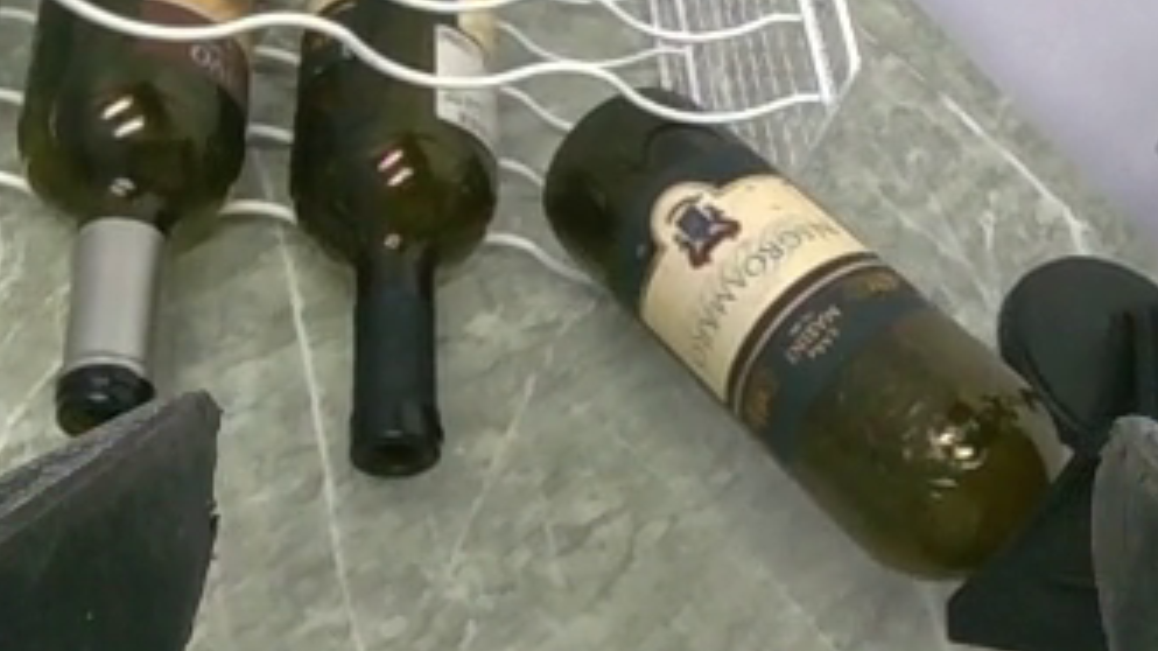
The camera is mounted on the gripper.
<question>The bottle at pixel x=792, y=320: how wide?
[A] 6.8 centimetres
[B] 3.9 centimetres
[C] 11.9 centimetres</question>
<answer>[A]</answer>
